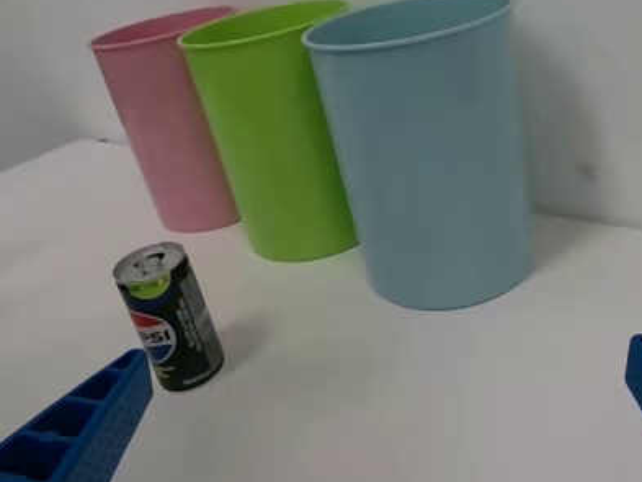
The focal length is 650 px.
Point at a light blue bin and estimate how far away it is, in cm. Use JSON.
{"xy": [425, 126], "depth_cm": 45.3}
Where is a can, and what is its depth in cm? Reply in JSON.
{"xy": [167, 307], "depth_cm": 45.5}
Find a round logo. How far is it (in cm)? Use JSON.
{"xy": [156, 335], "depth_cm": 46.3}
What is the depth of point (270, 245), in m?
0.643
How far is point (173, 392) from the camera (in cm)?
48.9
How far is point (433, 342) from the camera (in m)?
0.488
